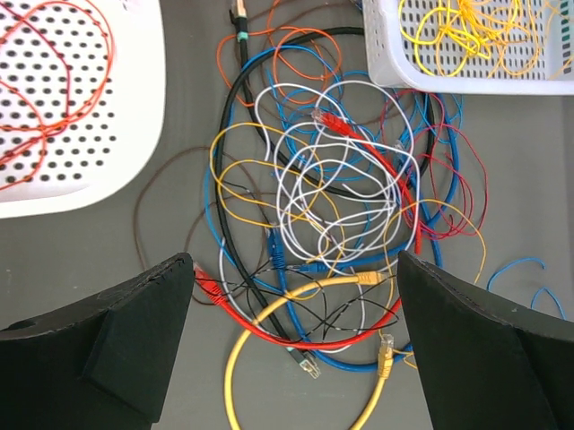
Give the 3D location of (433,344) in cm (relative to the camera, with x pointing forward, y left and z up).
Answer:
(10.9, -4.5, -4.1)

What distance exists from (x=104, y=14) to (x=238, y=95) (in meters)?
0.135

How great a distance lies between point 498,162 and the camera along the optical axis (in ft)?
1.431

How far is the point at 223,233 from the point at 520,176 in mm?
382

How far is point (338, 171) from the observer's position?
1.160ft

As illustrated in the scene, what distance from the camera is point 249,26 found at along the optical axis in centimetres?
35.8

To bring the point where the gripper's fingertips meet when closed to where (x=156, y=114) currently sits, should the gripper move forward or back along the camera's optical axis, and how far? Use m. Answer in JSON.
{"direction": "forward", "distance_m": 0.091}

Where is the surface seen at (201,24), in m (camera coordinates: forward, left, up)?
(0.344, 0.089, 0.189)

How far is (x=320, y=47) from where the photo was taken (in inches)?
14.87

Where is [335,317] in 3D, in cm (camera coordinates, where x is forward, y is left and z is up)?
(35.2, -4.4, -10.3)

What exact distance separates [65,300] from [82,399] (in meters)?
0.259

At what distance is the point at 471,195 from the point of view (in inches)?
16.35

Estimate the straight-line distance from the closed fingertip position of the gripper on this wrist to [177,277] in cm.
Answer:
4.8

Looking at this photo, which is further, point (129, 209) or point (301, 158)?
point (301, 158)

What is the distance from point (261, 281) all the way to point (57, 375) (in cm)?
27.0

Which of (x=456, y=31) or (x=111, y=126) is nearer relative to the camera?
(x=111, y=126)

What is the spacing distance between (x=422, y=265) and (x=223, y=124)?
0.856ft

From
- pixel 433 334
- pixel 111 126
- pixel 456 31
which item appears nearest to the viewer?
pixel 433 334

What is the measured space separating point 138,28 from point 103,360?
0.791ft

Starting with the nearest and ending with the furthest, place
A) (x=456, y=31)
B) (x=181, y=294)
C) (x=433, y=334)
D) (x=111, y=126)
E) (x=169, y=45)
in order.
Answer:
(x=433, y=334) → (x=181, y=294) → (x=111, y=126) → (x=169, y=45) → (x=456, y=31)

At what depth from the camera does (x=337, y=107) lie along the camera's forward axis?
14.46 inches

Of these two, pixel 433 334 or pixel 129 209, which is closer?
pixel 433 334

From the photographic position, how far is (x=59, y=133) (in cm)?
29.4

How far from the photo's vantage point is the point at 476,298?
92mm

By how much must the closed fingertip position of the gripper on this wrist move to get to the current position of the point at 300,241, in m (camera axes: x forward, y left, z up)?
(0.198, -0.007, -0.006)

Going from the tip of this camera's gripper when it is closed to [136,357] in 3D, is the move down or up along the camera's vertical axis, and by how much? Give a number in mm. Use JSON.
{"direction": "down", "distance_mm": 21}

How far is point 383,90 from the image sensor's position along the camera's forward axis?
385mm
